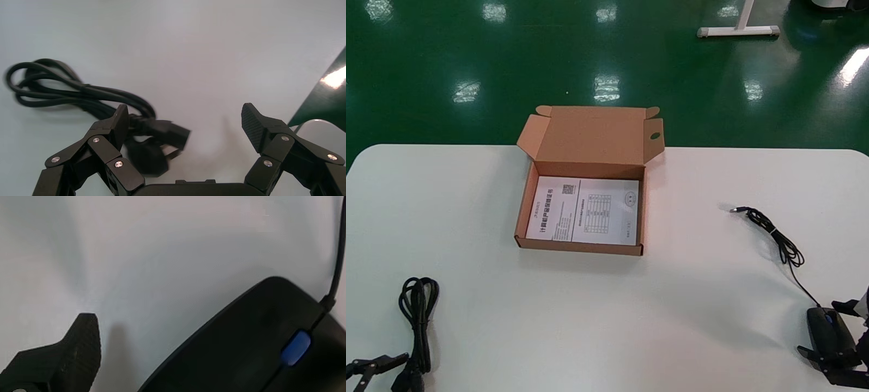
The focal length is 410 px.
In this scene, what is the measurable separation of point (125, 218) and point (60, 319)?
4.9 centimetres

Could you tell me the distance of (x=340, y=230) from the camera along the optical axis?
0.171 meters

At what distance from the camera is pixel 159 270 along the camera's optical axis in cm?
17.1

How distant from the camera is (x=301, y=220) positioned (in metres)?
0.174

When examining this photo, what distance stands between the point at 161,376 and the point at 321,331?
5.9 cm

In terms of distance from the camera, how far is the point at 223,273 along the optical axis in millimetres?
170

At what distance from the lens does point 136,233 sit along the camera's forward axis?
174 mm

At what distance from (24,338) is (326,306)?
0.395 ft

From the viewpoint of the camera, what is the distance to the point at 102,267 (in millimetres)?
171

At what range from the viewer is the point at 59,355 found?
119 millimetres

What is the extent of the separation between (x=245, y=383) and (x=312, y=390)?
2.5 centimetres

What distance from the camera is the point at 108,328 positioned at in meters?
0.167

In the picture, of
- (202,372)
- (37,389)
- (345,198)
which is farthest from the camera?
(345,198)

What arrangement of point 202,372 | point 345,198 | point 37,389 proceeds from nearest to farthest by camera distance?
point 37,389, point 202,372, point 345,198

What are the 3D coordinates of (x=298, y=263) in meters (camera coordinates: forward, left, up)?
(0.170, -0.053, 0.013)

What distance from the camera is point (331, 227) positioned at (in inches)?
6.81

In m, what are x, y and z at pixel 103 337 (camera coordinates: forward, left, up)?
(0.166, 0.027, -0.017)

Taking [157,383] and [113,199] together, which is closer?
[157,383]

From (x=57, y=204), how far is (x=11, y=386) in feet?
0.310

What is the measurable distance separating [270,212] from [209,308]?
0.163 feet

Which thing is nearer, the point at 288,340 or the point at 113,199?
the point at 288,340

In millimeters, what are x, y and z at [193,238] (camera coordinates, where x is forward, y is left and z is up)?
(173, -9, 23)
